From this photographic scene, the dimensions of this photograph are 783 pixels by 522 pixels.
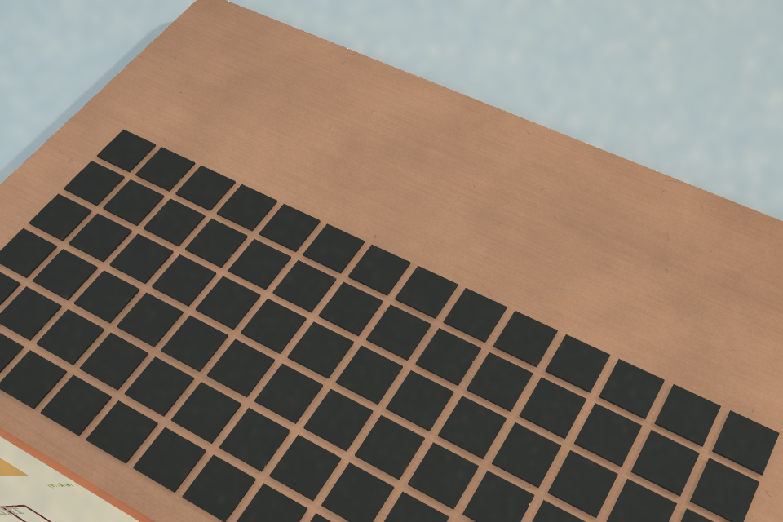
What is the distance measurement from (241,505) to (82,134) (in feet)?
0.563

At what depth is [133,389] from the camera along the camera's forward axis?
33.4 centimetres

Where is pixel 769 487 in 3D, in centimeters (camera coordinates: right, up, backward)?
(11.5, -6.9, -31.2)

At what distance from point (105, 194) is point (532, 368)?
6.71 inches

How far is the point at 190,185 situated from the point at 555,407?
0.159m

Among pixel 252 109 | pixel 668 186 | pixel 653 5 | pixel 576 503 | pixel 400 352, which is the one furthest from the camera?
pixel 653 5

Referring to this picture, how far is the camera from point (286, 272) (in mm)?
362

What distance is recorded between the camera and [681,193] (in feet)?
1.251

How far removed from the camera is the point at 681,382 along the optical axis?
1.095 ft

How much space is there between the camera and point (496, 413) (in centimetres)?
32.7

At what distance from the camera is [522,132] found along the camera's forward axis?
1.315 ft

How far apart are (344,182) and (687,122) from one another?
0.145 metres

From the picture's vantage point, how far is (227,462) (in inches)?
12.58

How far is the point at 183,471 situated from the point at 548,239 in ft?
0.492

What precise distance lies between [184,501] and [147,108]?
0.170m

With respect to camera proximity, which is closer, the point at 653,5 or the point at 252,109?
the point at 252,109

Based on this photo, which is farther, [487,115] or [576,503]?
[487,115]

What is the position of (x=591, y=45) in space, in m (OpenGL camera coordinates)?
(0.087, 0.094, -0.448)

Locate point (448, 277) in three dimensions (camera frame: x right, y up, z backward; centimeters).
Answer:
(2.0, -0.6, -36.0)

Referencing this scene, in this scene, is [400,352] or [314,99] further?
[314,99]

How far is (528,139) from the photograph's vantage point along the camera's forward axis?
0.399 metres

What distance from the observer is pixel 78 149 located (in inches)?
15.71

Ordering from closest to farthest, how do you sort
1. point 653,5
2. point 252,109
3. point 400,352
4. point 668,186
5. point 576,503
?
1. point 576,503
2. point 400,352
3. point 668,186
4. point 252,109
5. point 653,5
